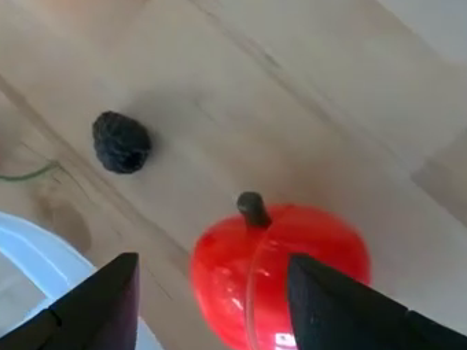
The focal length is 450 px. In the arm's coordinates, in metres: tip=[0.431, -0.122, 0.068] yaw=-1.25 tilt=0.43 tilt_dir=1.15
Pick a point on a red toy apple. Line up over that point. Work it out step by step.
Red toy apple: at (242, 251)
Going straight down, the gripper lands at: (245, 253)
Gap right in the image ≈ -0.002 m
Gap up in the image ≈ 0.001 m
Image right, in the arm's axes = (cos(yaw), sin(yaw)) = (cos(-1.25), sin(-1.25)) = (0.315, -0.949)
Image up, in the arm's axes = (-sin(yaw), cos(yaw)) = (0.949, 0.315)
Move = gap right × image right + gap up × image up = -0.002 × (0.315, -0.949) + 0.001 × (0.949, 0.315) = (0.000, 0.002) m
Goal = tip + move = (0.431, -0.122) + (0.000, 0.002) = (0.431, -0.120) m
Length of the move = √(0.000² + 0.002²) = 0.002 m
Lined up already (within 0.02 m)? 0.002 < 0.02, so yes
